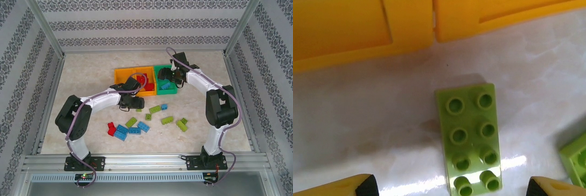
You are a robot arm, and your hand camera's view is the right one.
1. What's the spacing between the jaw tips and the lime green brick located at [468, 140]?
2.9 cm
